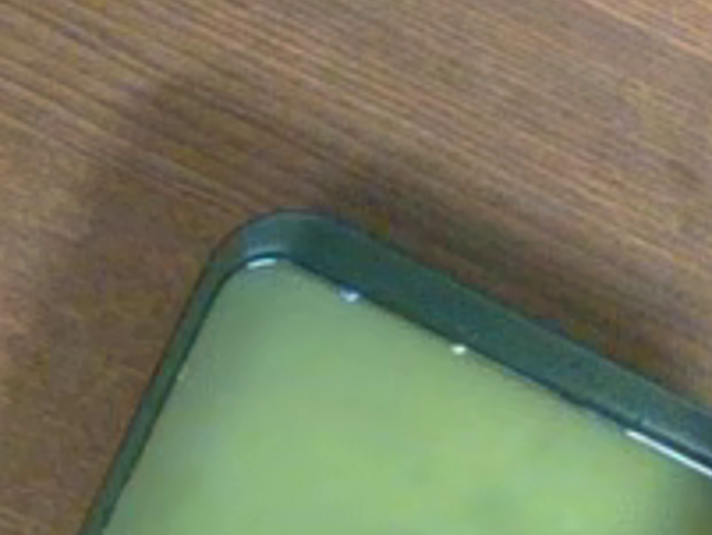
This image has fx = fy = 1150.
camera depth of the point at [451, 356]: 33.7 cm
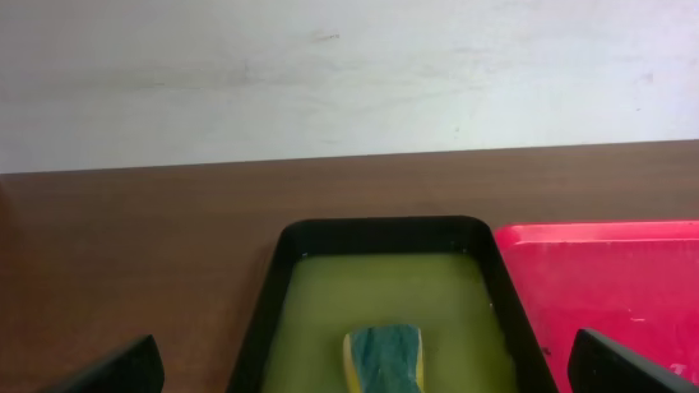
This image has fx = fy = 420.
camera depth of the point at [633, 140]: 61.7 cm
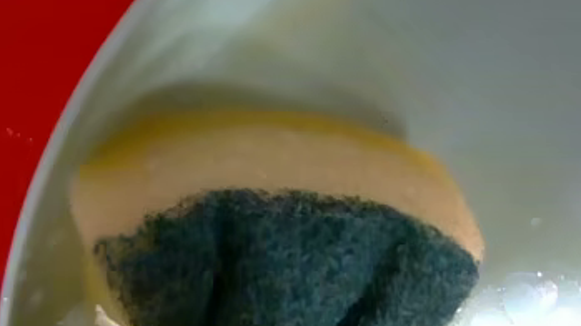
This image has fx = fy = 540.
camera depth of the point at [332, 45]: 9.0 cm
